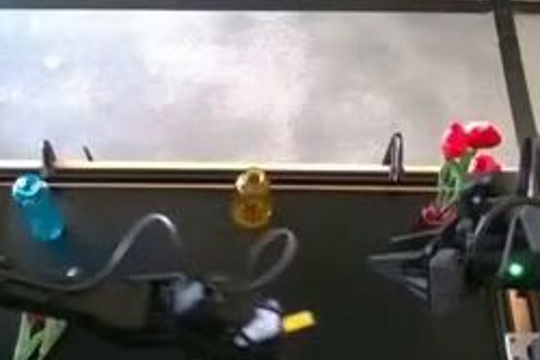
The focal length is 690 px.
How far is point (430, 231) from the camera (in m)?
0.70
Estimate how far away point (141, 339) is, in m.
0.76
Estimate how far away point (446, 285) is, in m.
0.58
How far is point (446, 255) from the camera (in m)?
0.59
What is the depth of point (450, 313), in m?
0.59
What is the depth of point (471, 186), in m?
0.60
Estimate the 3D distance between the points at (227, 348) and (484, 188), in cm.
34.0
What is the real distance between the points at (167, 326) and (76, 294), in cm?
10.4
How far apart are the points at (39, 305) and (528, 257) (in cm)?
47.4
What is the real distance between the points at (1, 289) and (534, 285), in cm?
50.8
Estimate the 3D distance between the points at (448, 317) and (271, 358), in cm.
31.1
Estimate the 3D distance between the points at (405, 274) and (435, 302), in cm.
6.9
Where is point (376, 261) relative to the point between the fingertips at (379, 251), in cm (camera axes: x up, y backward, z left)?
-1.2, 2.9, 0.9
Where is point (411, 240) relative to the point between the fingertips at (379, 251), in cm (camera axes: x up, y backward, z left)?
1.1, -0.6, -3.5
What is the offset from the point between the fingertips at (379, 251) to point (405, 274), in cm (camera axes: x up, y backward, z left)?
-2.5, 4.7, -1.4
